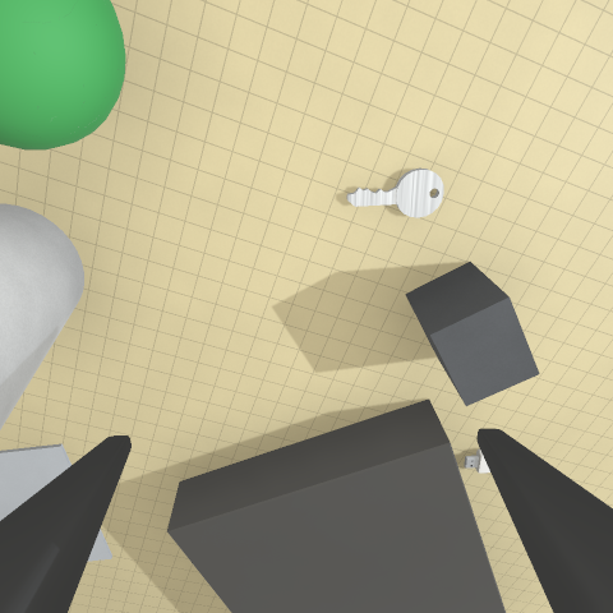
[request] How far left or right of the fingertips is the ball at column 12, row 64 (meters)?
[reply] left: 0.073 m
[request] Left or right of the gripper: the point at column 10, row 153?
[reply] left
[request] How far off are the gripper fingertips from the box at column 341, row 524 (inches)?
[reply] 5.7 in
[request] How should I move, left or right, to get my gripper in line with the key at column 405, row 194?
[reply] right
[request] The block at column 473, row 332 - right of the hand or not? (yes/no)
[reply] yes
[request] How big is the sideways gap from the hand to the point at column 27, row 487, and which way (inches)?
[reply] left: 6.0 in
